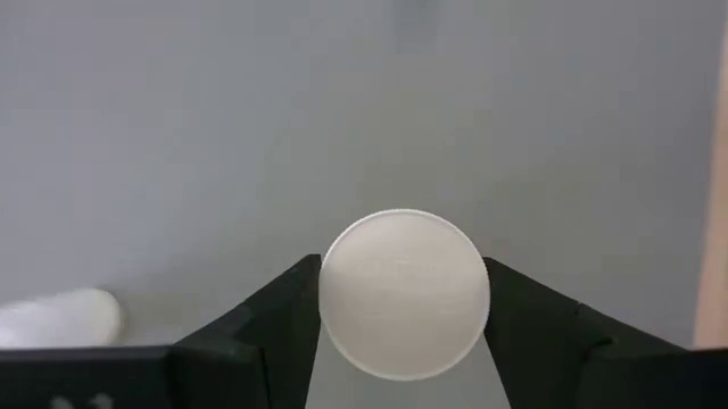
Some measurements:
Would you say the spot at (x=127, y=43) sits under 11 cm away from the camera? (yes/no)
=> no
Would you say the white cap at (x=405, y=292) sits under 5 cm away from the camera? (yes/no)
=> no
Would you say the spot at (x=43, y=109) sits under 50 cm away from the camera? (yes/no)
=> yes
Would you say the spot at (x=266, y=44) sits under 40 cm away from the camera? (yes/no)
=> yes
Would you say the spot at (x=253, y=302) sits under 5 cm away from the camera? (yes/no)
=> no
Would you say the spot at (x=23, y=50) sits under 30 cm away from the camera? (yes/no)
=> yes
